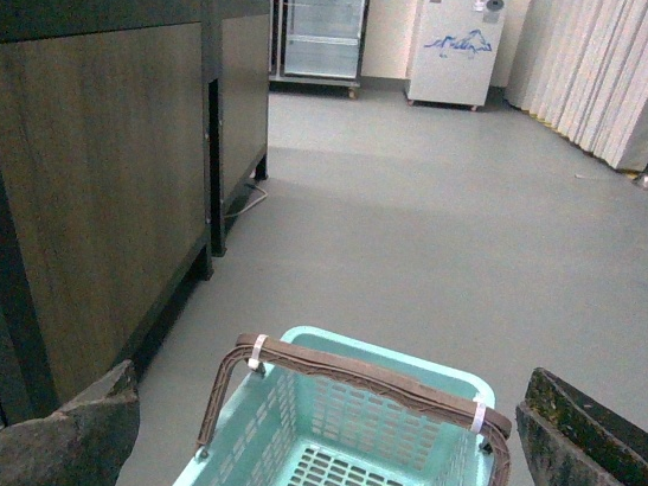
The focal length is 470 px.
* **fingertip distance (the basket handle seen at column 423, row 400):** 13 inches
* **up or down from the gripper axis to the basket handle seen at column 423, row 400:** down
